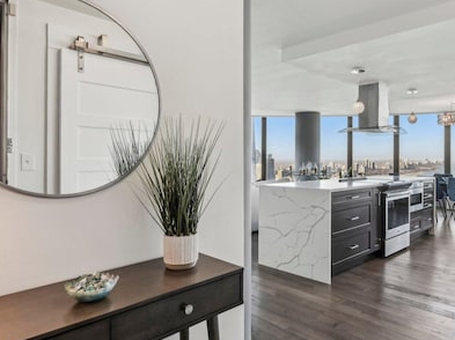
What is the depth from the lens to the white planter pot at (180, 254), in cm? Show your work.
Edges: (181, 235), (181, 270)
Physical size across the view ≈ 15.0 cm
Size in pixels = 270 - 235 = 35 px
Focal length ≈ 330 px
Distance = focal length × physical size / size in pixels = 330 × 15.0 / 35 = 141.4 cm
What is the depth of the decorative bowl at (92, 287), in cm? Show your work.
Edges: (65, 289), (119, 278)
Physical size across the view ≈ 18.8 cm
Size in pixels = √((119 - 65)² + (289 - 278)²) = 55 px
Distance = focal length × physical size / size in pixels = 330 × 18.8 / 55 = 112.8 cm
